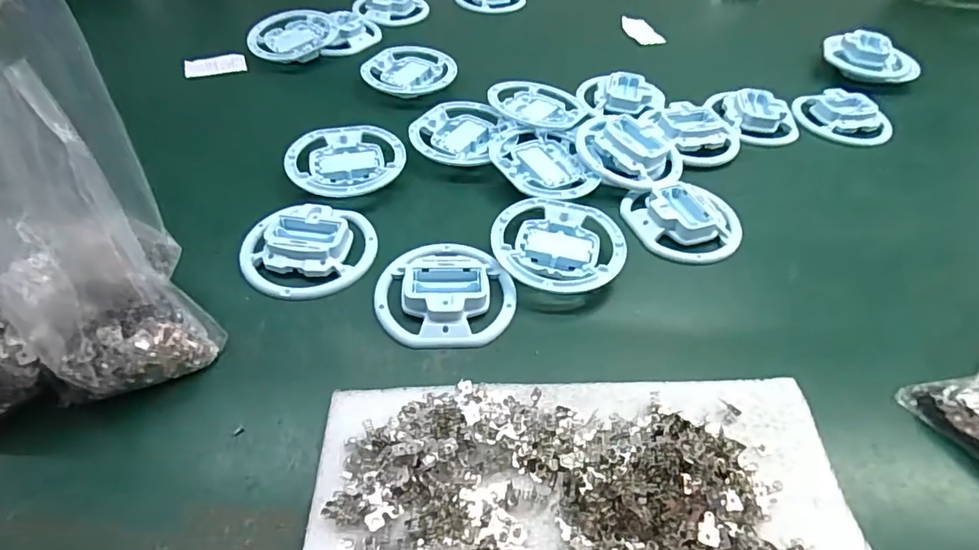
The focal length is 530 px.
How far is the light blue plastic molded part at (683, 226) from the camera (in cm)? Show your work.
Edge pixels: (621, 200), (739, 245)
Physical size ≈ 11.1 cm
Size in pixels = √((739 − 621)² + (245 − 200)²) = 126 px
Depth = focal length × physical size ÷ size in pixels = 530 × 11.1 ÷ 126 = 46.7 cm
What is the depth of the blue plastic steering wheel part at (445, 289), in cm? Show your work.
Edge pixels: (373, 298), (517, 298)
Physical size ≈ 10.8 cm
Size in pixels = 517 − 373 = 144 px
Depth = focal length × physical size ÷ size in pixels = 530 × 10.8 ÷ 144 = 39.8 cm
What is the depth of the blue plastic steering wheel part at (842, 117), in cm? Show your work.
Edge pixels: (791, 106), (893, 130)
Physical size ≈ 11.8 cm
Size in pixels = √((893 − 791)² + (130 − 106)²) = 105 px
Depth = focal length × physical size ÷ size in pixels = 530 × 11.8 ÷ 105 = 59.6 cm
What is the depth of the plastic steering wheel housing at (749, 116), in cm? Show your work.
Edge pixels: (704, 104), (798, 137)
Physical size ≈ 11.1 cm
Size in pixels = √((798 − 704)² + (137 − 104)²) = 100 px
Depth = focal length × physical size ÷ size in pixels = 530 × 11.1 ÷ 100 = 58.8 cm
